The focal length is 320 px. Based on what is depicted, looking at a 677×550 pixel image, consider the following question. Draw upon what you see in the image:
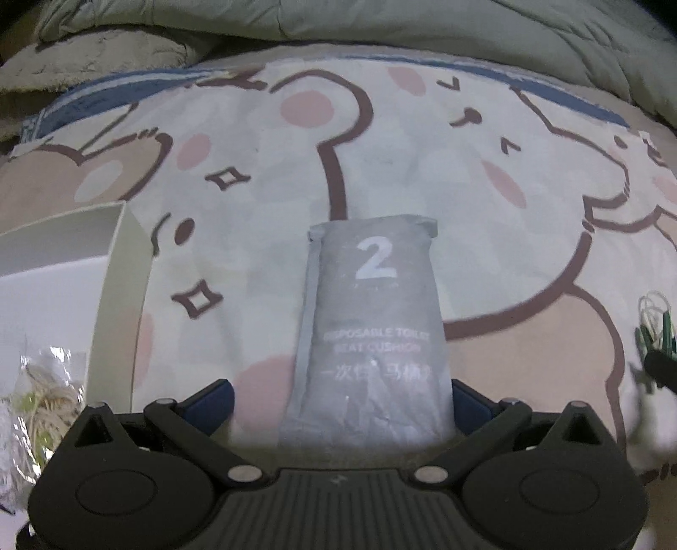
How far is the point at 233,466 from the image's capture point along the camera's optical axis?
2.50 inches

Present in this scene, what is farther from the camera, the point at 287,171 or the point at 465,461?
the point at 287,171

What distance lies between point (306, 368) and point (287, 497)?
0.091 m

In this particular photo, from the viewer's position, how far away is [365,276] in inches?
6.10

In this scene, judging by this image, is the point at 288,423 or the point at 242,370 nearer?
the point at 288,423

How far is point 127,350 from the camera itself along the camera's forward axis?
0.515 ft

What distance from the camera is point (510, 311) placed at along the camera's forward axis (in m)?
0.168

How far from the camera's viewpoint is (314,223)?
198 millimetres

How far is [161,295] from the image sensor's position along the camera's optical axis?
0.598 ft

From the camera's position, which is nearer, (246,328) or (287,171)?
(246,328)

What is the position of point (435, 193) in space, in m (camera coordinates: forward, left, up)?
(0.202, -0.067, 0.080)

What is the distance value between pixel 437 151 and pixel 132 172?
26.6 centimetres

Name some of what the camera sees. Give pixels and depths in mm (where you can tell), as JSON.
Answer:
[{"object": "grey packet", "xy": [372, 330], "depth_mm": 142}, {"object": "white open box", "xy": [64, 254]}, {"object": "bear-print sheet", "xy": [254, 169], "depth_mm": 218}]

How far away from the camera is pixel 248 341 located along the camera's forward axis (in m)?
0.168

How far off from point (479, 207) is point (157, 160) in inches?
10.57

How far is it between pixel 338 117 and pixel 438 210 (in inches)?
4.63

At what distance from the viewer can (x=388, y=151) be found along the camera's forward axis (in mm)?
216

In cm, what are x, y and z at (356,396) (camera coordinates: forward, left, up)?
(13.1, -0.8, -3.7)
